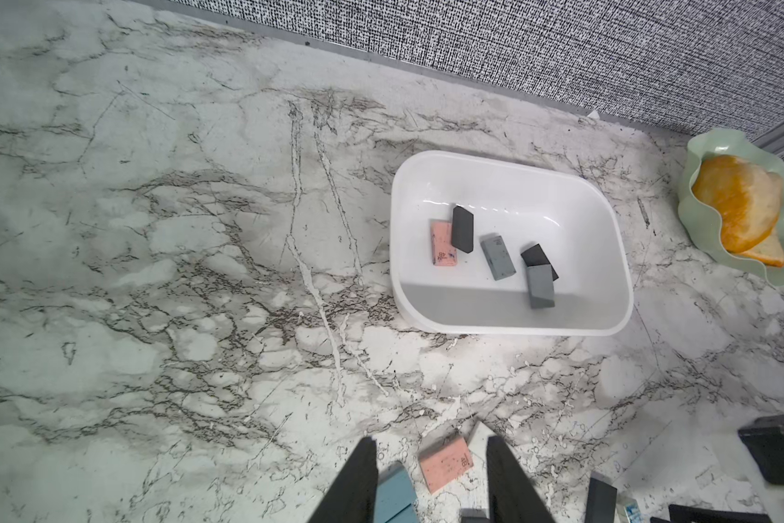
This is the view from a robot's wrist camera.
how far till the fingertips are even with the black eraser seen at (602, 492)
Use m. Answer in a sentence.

Looking down the gripper's axis, the fingertips are behind the black eraser seen at (602, 492) by 0.112m.

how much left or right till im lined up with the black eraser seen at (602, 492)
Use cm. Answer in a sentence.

The side offset from the fingertips to the black eraser seen at (602, 492) works out to 16.6cm right.

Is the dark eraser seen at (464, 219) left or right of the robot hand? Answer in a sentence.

For alignment with the dark eraser seen at (464, 219), the direction of travel is right.

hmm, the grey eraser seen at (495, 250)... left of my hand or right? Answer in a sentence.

To line up with the grey eraser seen at (495, 250), the gripper must shift right.

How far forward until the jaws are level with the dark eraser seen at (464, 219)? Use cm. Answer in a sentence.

In the pointing direction, the distance still to close between the jaws and the dark eraser seen at (464, 219) is 25.9cm.

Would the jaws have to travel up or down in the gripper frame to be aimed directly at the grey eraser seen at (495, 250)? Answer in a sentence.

In the tool frame, pointing straight at the grey eraser seen at (495, 250) requires the gripper to move down.

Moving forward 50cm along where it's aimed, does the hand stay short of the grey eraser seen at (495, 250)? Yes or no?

No.

